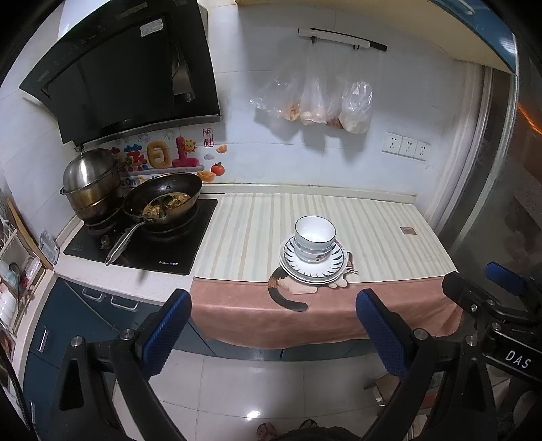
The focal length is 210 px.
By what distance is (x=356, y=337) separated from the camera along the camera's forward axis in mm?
621

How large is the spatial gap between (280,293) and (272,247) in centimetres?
17.9

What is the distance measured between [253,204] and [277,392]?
1005 millimetres

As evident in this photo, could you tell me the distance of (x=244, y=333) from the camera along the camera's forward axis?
572 millimetres

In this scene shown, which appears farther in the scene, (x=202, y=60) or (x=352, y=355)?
(x=352, y=355)

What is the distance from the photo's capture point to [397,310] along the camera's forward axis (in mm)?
519

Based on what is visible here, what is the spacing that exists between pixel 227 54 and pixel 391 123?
693 millimetres

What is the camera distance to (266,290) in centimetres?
55.5

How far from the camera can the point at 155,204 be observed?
0.72 metres

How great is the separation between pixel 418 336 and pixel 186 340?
0.99 meters

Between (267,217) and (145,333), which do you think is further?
(267,217)

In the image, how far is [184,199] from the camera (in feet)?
2.42

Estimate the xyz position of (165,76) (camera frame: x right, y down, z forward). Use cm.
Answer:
(-29.8, -42.6, 40.9)

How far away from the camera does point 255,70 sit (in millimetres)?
584

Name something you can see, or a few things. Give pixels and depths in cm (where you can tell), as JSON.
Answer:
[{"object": "steel pot", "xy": [90, 183]}, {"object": "black cooktop", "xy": [176, 251], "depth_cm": 64.7}, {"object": "pink cloth", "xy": [322, 311], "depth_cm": 51.3}, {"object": "glass door", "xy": [501, 176]}]

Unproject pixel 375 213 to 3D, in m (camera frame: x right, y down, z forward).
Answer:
(0.457, -0.072, 0.847)

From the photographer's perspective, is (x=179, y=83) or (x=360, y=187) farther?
(x=360, y=187)

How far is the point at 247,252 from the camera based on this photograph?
661 mm
